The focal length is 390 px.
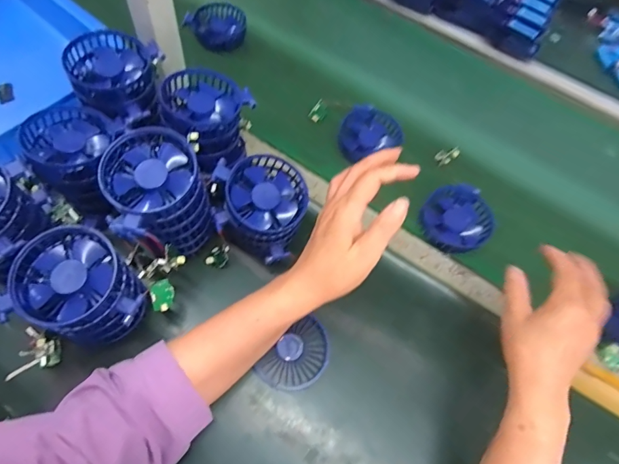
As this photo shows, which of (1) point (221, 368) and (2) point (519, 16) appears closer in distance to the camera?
(1) point (221, 368)

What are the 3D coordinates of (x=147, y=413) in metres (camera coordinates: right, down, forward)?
(-0.138, 0.154, 0.317)

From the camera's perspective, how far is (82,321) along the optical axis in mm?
329

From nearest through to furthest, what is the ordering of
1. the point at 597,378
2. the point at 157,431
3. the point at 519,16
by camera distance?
the point at 157,431 < the point at 597,378 < the point at 519,16

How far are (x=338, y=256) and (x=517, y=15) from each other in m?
0.62

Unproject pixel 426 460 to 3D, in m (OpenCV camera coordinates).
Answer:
(0.118, 0.235, 0.407)

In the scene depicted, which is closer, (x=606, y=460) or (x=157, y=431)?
(x=157, y=431)

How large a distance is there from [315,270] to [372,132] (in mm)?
316

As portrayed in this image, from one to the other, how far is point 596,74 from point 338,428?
2.418 ft

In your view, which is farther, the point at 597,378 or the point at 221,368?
the point at 597,378

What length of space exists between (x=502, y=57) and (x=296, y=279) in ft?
2.03

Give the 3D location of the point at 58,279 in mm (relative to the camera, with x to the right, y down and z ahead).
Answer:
(-228, 43, 331)

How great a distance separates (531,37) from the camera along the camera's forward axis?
67.9cm

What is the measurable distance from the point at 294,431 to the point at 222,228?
232 mm

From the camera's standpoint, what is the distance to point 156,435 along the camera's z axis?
328 mm

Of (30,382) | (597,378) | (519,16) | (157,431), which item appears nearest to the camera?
(157,431)

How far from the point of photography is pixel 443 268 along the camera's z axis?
50.6cm

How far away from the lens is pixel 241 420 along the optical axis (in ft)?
1.34

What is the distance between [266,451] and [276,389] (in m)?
0.06

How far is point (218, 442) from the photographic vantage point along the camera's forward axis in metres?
0.40

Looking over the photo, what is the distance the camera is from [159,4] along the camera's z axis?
1.438 feet

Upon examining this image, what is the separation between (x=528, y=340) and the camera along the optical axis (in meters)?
0.36

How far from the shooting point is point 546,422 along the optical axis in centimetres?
33.8
